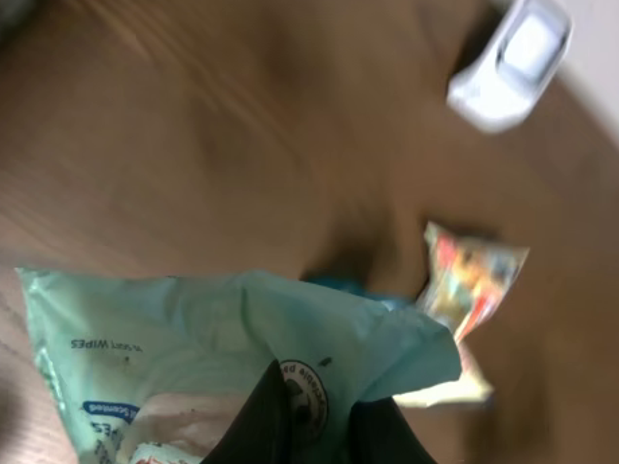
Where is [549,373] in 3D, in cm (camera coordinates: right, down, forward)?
(32.6, 19.1, 58.7)

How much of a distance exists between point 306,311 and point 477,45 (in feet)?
1.783

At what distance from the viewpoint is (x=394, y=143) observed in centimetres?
48.2

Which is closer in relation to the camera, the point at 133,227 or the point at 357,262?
the point at 133,227

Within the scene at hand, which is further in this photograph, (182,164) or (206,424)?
(182,164)

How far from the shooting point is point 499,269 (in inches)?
18.49

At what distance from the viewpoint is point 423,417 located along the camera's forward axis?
1.659ft

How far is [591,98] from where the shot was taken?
61.3 cm

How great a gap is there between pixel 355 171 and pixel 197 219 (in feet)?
0.567

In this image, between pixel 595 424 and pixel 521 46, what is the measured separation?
1.773 feet

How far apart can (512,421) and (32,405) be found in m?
0.539

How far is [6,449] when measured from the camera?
1.126ft

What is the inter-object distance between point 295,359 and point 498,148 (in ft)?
1.754

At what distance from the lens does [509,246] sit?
0.553 meters

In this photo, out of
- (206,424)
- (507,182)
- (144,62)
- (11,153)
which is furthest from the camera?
(507,182)

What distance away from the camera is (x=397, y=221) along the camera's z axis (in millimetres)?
485

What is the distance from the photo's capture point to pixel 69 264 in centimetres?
36.0

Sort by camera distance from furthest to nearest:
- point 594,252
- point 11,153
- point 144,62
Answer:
point 594,252 > point 144,62 > point 11,153

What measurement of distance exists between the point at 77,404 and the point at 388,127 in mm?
430

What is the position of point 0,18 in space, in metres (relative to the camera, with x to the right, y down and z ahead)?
(-0.228, -0.158, 0.320)

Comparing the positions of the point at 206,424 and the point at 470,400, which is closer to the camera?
the point at 206,424

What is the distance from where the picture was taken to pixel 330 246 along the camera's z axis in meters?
0.453

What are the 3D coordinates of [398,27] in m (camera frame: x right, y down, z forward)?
(0.099, -0.227, 0.482)
